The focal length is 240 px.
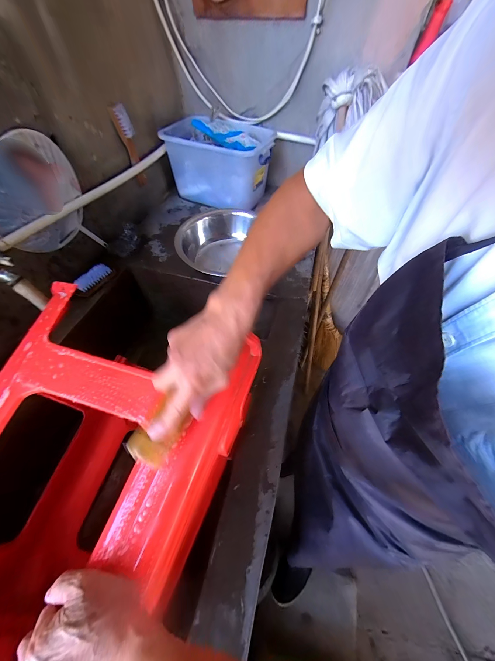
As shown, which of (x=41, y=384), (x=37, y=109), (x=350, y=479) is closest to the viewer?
(x=41, y=384)

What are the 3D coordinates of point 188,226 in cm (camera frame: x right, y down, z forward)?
(-16.4, -28.6, 66.6)

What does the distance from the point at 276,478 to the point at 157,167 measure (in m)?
0.963

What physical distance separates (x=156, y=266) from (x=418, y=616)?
1554 mm

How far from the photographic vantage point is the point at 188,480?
309 mm

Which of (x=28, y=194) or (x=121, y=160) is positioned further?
(x=121, y=160)

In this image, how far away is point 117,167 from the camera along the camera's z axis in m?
0.682

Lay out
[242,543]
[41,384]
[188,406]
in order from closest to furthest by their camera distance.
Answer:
[188,406]
[41,384]
[242,543]

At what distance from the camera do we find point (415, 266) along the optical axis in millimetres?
192

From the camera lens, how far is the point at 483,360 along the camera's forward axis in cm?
16.4

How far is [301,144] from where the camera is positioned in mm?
872

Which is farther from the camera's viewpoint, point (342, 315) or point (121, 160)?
point (342, 315)

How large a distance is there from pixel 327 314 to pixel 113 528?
1.184 metres

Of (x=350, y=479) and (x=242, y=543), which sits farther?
(x=350, y=479)

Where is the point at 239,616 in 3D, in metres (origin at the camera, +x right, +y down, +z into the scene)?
(-0.010, 0.375, 0.316)

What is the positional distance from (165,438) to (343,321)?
1.379m

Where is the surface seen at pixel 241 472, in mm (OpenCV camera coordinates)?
(-10, 242, 410)

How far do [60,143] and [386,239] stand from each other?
70.1 cm

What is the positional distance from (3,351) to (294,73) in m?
1.098

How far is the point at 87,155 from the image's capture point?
59.8cm

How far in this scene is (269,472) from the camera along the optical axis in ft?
1.355

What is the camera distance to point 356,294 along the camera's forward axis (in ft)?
4.348

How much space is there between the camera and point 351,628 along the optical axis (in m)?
0.812
